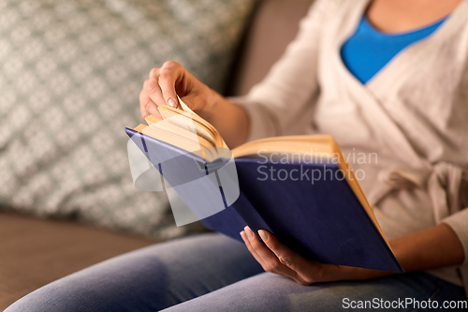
| the book at 268,187 camera range (millimeters) | 442 |
| camera range to the spot at pixel 412,260 (millimeters) | 576 |
| depth reading for the spot at pixel 196,133 (millimeters) | 459 |
| range to the spot at pixel 431,80 (millimeters) | 661 |
| range to the spot at pixel 301,172 (millimeters) | 400 |
| 3D dist the spot at pixel 301,172 to the book at 268,187 (millimeters) | 51 |
